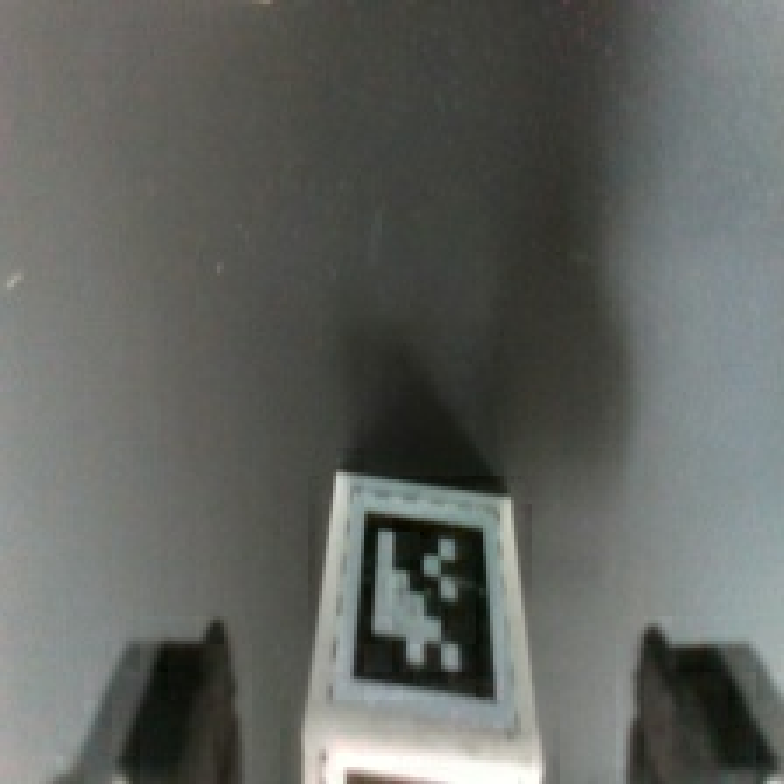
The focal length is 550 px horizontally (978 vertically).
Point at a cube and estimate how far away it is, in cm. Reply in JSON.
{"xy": [421, 666], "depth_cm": 7.8}
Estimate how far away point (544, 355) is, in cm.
8.7
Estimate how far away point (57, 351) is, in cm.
9.1
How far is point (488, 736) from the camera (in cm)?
7.3
